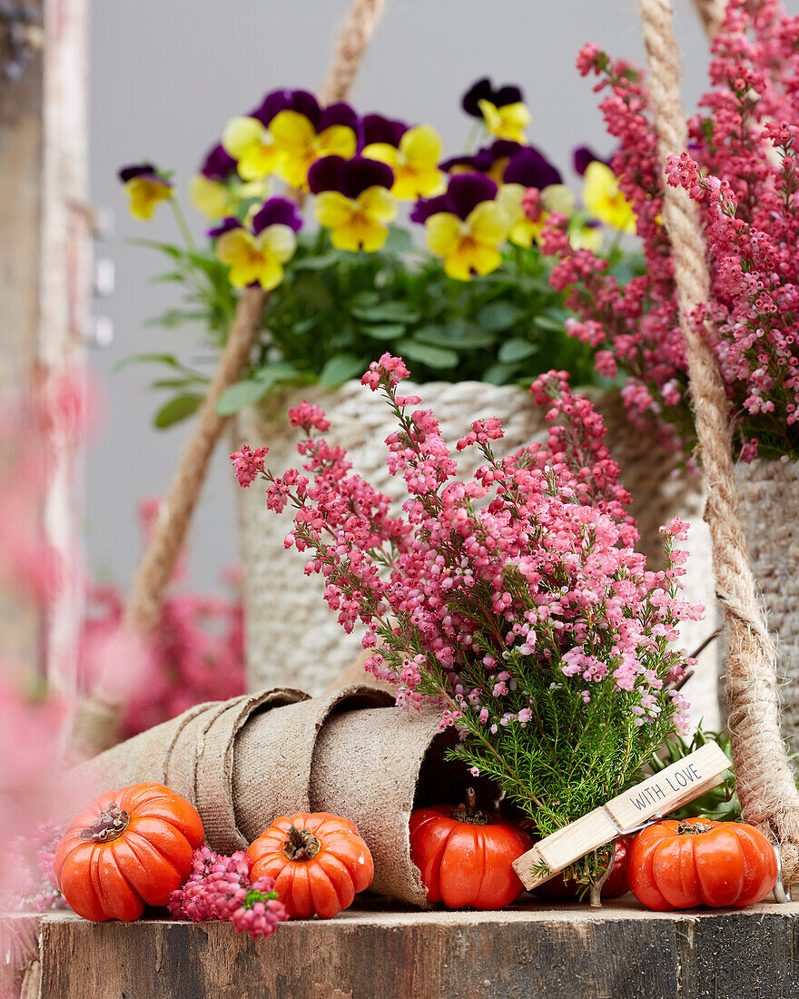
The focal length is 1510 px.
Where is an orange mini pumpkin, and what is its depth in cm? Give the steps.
Position in the image: (127, 852)
Endpoints: (65, 898), (191, 805)
Apparent size = √((191 − 65)² + (898 − 805)²) = 157 px
Real size ≈ 4.8 cm
Depth = focal length × real size ÷ apparent size = 1510 × 4.8 ÷ 157 = 46.2 cm
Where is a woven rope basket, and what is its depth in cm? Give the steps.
Position in the image: (365, 430)
Endpoints: (241, 549), (696, 481)
Apparent size = √((696 − 241)² + (549 − 481)²) = 460 px
Real size ≈ 20.6 cm
Depth = focal length × real size ÷ apparent size = 1510 × 20.6 ÷ 460 = 67.6 cm
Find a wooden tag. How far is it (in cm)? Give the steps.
Position in the image: (623, 815)
Endpoints: (519, 875), (725, 755)
Apparent size = √((725 − 519)² + (875 − 755)²) = 238 px
Real size ≈ 7.4 cm
Depth = focal length × real size ÷ apparent size = 1510 × 7.4 ÷ 238 = 46.9 cm
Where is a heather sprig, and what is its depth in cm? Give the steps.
Position in the image: (501, 593)
Endpoints: (310, 406), (646, 757)
Apparent size = √((646 − 310)² + (757 − 406)²) = 486 px
Real size ≈ 15.3 cm
Depth = focal length × real size ÷ apparent size = 1510 × 15.3 ÷ 486 = 47.5 cm
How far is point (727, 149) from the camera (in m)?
0.565
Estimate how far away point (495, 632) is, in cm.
47.3
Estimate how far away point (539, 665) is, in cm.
48.0
